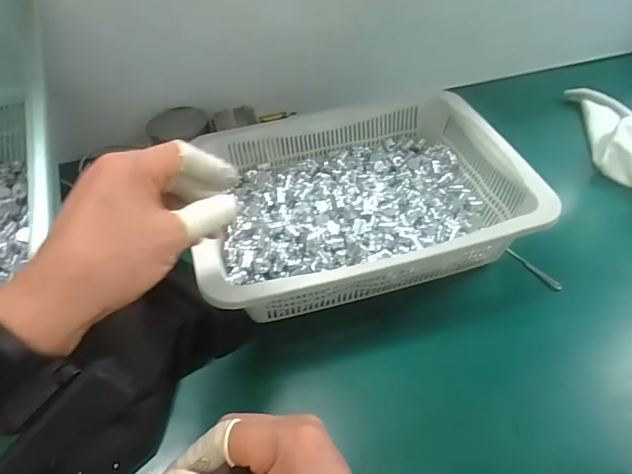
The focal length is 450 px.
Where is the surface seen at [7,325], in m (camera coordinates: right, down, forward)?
(-0.141, 0.040, 0.204)

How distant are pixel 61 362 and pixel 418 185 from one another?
15.09 inches

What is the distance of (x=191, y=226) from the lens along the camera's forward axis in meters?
0.28

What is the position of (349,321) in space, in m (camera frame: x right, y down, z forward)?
(0.041, 0.104, 0.547)

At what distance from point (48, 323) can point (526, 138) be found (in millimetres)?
673

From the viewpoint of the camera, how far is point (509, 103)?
717 millimetres

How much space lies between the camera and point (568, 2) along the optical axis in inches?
26.89

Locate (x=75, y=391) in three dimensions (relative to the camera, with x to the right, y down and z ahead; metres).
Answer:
(-0.120, 0.077, 0.222)

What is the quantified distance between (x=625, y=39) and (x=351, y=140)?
522mm

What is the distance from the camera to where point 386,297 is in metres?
0.53

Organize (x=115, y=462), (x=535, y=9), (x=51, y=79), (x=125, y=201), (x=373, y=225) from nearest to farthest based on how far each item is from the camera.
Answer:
(x=125, y=201) → (x=115, y=462) → (x=373, y=225) → (x=51, y=79) → (x=535, y=9)

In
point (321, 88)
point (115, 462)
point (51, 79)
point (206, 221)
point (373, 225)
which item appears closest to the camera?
point (206, 221)

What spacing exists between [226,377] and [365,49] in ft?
1.93

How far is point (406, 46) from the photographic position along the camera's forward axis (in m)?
0.77

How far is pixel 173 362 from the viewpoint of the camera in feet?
1.28

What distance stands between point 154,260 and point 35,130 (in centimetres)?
23.1

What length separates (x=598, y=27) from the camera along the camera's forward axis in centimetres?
69.7

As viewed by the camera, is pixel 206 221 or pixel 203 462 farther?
pixel 206 221

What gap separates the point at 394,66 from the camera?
2.578 ft

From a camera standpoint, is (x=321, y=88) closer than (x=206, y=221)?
No

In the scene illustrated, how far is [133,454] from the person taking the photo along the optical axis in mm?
350

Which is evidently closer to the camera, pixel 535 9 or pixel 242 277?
pixel 242 277

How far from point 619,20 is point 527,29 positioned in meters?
0.14
